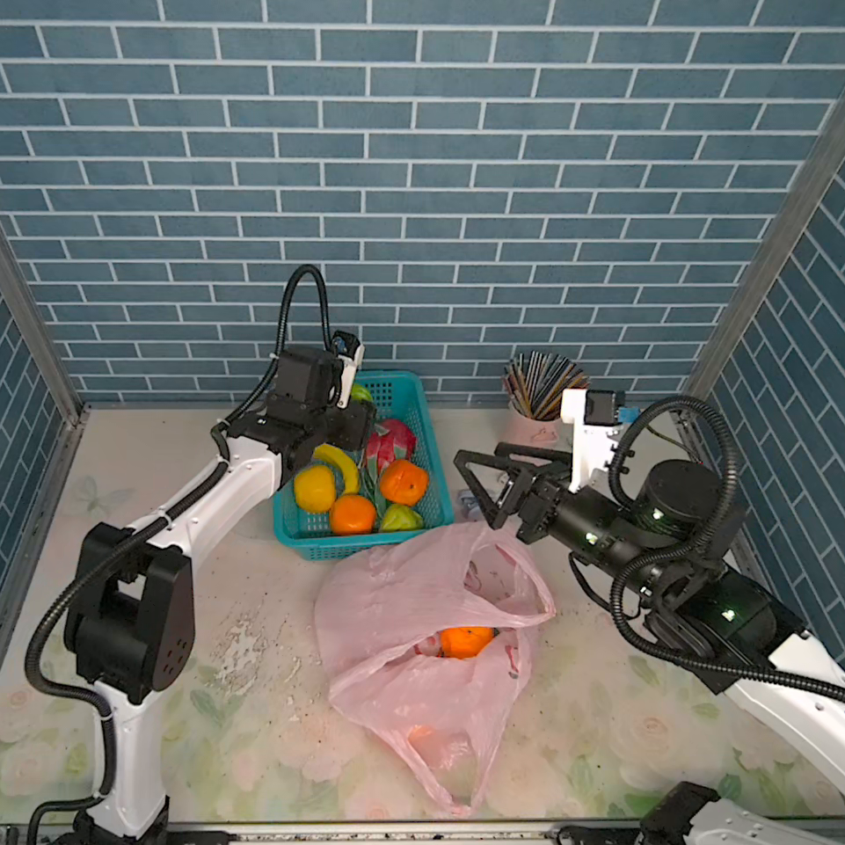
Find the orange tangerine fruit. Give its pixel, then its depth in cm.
(352, 514), 103.6 cm
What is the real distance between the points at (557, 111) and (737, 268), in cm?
43.1
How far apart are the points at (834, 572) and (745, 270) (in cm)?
49.3
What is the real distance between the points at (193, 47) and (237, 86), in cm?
6.5
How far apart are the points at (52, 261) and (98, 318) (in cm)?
12.1
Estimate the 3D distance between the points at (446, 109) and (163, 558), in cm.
69.2
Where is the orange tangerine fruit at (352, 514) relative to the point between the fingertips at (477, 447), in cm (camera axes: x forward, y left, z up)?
39.6, 12.7, -9.8
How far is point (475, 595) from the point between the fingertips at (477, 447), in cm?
19.3
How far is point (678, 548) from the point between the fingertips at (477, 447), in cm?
21.0
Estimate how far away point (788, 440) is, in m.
0.989
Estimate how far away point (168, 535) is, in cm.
54.7
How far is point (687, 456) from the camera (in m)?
1.176
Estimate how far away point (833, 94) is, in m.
0.847
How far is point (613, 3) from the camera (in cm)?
76.6
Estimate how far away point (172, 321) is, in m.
1.119
